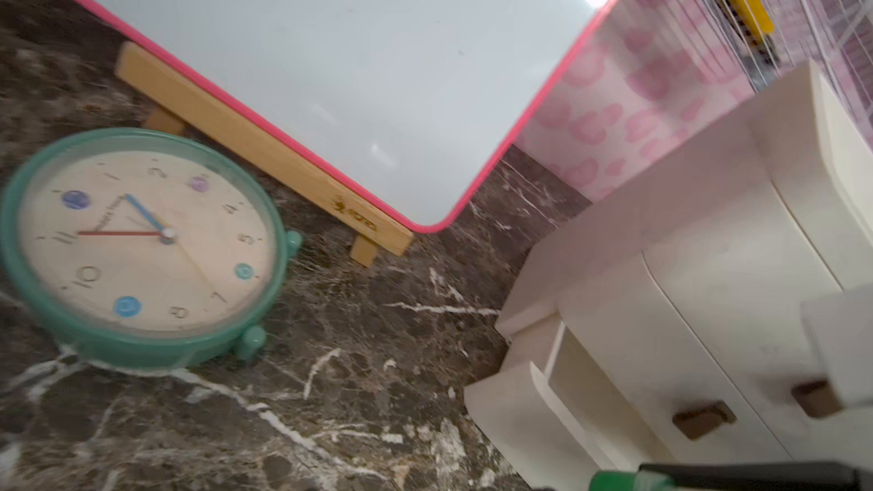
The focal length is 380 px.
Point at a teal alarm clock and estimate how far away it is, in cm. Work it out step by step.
Position in the image: (146, 243)
Edges: (98, 361), (181, 138)
Size in the image = sqrt((181 - 98)^2 + (361 - 138)^2) = 238 px
Physical size ≈ 12.3 cm
Distance from the camera = focal length * physical size / size in the image = 380 * 12.3 / 238 = 19.6 cm
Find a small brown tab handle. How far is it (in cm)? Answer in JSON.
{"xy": [701, 420], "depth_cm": 29.2}
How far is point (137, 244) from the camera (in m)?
0.195
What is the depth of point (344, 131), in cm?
24.1
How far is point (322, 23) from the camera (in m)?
0.215
